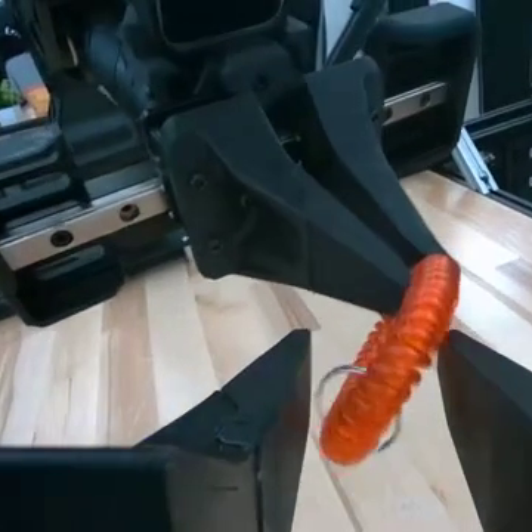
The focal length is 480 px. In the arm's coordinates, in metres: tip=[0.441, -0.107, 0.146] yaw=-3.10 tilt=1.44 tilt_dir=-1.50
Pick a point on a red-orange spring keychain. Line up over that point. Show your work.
Red-orange spring keychain: pixel (379, 407)
Going straight down, the gripper lands: below the picture
Gap right in the picture ≈ -0.002 m
Gap up in the picture ≈ -0.015 m (measured in the arm's xy plane; from this camera angle, the point appears above the landing spot)
Picture right, in the arm's axes = (cos(yaw), sin(yaw)) = (cos(-3.10), sin(-3.10)) = (-0.999, -0.042)
Picture up, in the arm's axes = (-sin(yaw), cos(yaw)) = (0.042, -0.999)
Move = gap right * picture right + gap up * picture up = -0.002 * (-0.999, -0.042) + (-0.015) * (0.042, -0.999) = (0.001, 0.015) m
Target = tip + move = (0.441, -0.107) + (0.001, 0.015) = (0.442, -0.092) m
Distance to move = sqrt(0.001^2 + 0.015^2) = 0.015 m
Lined up before the move (within 0.02 m)? 0.015 < 0.02, so yes
